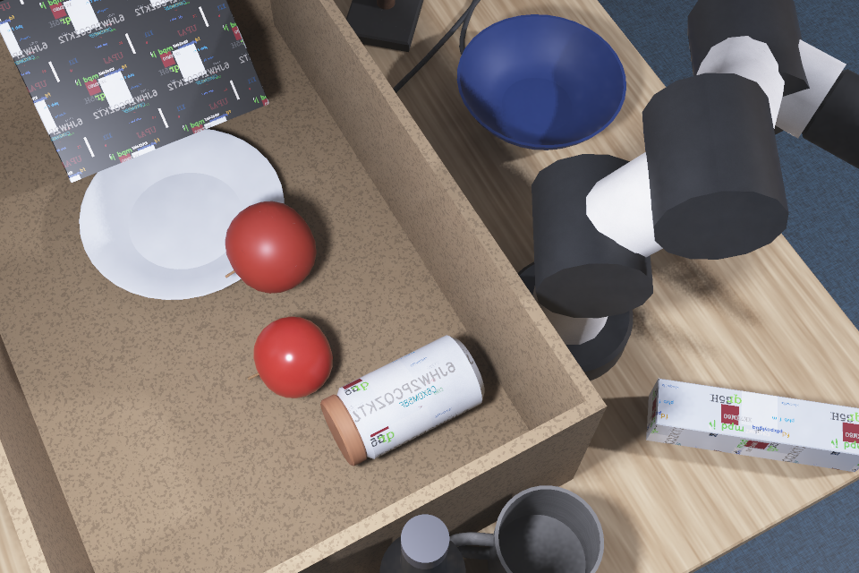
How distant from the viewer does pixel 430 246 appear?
0.939m

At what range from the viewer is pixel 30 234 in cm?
99.1

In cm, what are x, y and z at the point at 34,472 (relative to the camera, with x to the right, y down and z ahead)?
(-30.3, 14.3, 78.7)

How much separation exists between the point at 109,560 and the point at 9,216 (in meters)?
0.364

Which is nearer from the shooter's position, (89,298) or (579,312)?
(579,312)

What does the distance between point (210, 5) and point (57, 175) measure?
235 mm

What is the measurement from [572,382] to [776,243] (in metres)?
0.366

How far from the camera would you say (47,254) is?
98.1cm

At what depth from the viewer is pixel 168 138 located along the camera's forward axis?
95.8 cm

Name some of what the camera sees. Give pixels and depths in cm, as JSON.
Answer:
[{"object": "plate", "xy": [174, 214], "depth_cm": 100.1}, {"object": "mug", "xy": [540, 534], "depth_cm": 86.2}]

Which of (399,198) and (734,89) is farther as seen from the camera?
(399,198)

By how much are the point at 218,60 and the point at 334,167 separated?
155 mm

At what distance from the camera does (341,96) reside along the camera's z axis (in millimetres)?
995

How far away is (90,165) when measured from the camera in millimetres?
938

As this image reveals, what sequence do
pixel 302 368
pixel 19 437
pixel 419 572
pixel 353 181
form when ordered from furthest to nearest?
pixel 353 181 → pixel 302 368 → pixel 19 437 → pixel 419 572

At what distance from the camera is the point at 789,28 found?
83.7cm

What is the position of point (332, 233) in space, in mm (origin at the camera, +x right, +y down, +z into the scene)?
(-95, -52, 999)

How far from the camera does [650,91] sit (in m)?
1.094
